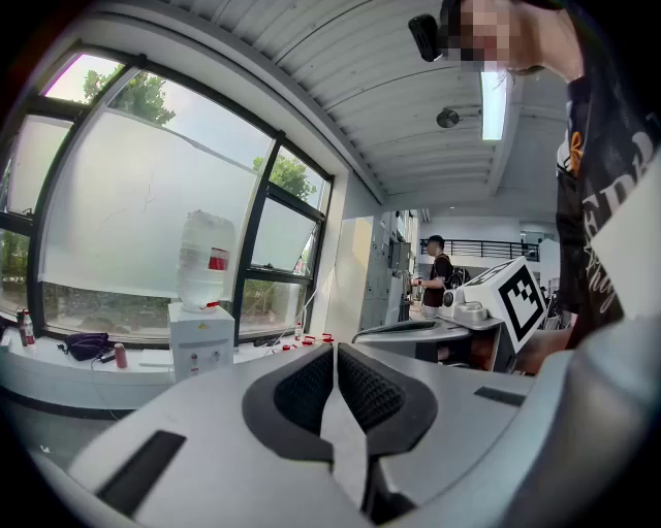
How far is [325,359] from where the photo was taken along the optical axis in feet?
0.31

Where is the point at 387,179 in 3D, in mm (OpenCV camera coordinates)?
(946, -1502, 2420)

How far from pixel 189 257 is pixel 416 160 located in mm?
2657

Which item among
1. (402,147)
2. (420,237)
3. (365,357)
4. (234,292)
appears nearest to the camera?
(365,357)

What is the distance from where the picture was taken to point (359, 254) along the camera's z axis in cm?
166.6

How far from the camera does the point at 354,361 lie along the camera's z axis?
3.42 inches

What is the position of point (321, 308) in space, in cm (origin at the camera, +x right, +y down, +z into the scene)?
(-13.8, 51.8, 185.8)

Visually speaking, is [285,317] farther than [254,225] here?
Yes

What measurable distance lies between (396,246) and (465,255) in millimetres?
6286

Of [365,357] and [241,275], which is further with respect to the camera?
[241,275]

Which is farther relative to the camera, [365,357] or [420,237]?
[420,237]

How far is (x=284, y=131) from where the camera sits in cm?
137.3

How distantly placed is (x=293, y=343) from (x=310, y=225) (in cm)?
138.8

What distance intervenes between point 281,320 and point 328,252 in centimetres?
101.8

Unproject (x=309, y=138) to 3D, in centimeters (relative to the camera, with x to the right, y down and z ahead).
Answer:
(-26.8, -144.8, 146.5)

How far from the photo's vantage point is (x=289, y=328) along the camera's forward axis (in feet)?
5.86

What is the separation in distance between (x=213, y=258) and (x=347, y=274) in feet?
4.33

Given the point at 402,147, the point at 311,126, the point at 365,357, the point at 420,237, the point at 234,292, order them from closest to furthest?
the point at 365,357
the point at 234,292
the point at 311,126
the point at 402,147
the point at 420,237

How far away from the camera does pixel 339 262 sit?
1.81 metres

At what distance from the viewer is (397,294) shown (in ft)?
8.03

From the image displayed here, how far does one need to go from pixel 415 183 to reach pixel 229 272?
2.96 m

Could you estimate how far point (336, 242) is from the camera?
6.189 feet

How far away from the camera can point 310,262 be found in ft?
6.51
